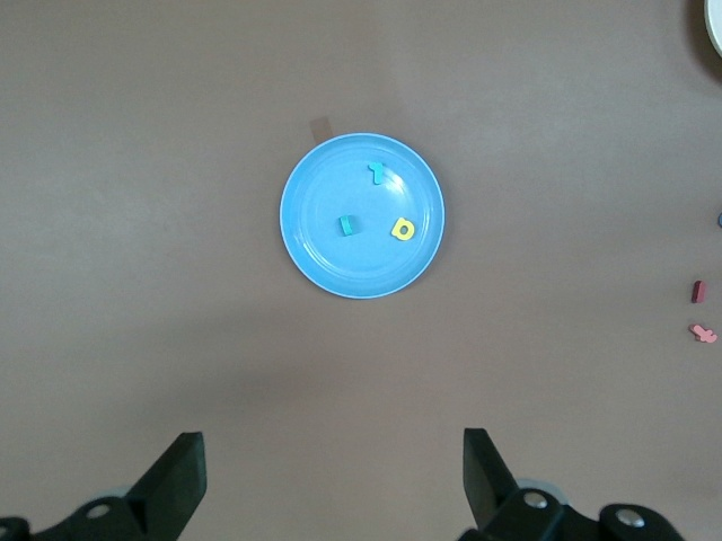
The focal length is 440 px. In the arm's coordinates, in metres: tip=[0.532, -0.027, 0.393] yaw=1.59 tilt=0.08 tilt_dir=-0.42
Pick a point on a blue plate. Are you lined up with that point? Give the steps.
Blue plate: pixel (362, 202)
Going straight down, the gripper lands at: (366, 276)
Gap right in the image ≈ -0.003 m
Gap up in the image ≈ 0.091 m
Image right, in the arm's axes = (cos(yaw), sin(yaw)) = (cos(1.59), sin(1.59)) = (-0.019, 1.000)
Image up, in the arm's axes = (-sin(yaw), cos(yaw)) = (-1.000, -0.019)
Move = gap right · image right + gap up · image up = -0.003 · (-0.019, 1.000) + 0.091 · (-1.000, -0.019) = (-0.091, -0.005) m
Goal = tip + move = (0.532, -0.027) + (-0.091, -0.005) = (0.441, -0.032) m
Distance to move = √((-0.091)² + (-0.005)²) = 0.091 m
Lined up (within 0.02 m)? 0.091 ≥ 0.02, so no
